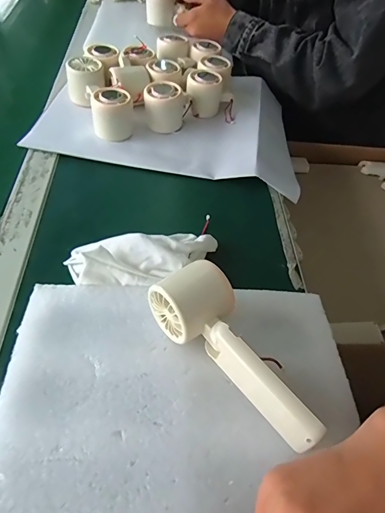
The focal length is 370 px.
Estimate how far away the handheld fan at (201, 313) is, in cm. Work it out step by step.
Endpoints: (180, 269), (301, 453)
Real size ≈ 17.1 cm
Apparent size = sqrt((301 - 180)^2 + (453 - 269)^2) = 220 px
Depth = focal length * real size / apparent size = 370 * 17.1 / 220 = 28.8 cm
